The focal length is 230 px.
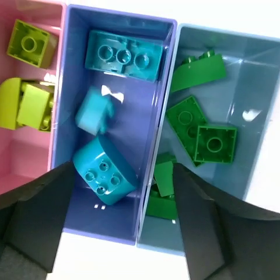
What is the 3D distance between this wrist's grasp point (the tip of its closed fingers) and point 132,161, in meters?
0.088

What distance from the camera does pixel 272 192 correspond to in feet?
0.805

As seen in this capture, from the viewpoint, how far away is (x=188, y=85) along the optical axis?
190 millimetres

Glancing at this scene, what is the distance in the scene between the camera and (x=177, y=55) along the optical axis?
0.697 feet

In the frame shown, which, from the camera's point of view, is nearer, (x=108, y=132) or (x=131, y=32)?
(x=131, y=32)

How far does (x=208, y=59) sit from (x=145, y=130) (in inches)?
3.45

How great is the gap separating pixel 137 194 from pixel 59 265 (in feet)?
0.482

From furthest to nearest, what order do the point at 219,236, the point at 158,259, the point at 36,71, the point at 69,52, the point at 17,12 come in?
the point at 158,259
the point at 36,71
the point at 17,12
the point at 69,52
the point at 219,236

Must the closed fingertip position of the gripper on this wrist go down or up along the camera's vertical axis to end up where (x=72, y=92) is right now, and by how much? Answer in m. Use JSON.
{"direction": "up", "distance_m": 0.056}

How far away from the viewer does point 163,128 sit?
0.231m

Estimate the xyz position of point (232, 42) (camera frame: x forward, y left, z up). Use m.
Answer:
(0.169, -0.068, 0.072)

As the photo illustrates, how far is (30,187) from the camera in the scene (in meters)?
0.097

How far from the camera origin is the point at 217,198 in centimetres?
8.8

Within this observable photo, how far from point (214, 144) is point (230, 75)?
0.071 meters

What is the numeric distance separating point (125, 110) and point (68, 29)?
9.5 cm

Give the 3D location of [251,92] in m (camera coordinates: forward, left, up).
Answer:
(0.188, -0.091, 0.039)

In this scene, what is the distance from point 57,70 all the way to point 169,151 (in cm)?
13.3

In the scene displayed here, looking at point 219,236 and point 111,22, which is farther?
point 111,22

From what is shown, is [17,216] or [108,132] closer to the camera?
[17,216]

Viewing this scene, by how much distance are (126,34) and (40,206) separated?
159 millimetres

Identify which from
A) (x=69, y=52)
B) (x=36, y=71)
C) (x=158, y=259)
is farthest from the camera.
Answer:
(x=158, y=259)

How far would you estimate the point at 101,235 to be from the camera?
6.96 inches

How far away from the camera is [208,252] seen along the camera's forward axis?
8.0cm

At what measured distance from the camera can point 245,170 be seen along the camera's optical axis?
6.96 inches

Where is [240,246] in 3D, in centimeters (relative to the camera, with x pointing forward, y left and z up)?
(5.7, -2.5, -2.6)

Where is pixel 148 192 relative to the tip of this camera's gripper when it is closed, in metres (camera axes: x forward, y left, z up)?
(0.024, -0.018, -0.021)

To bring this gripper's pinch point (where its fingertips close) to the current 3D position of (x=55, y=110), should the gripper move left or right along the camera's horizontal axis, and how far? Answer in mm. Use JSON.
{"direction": "left", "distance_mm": 49}
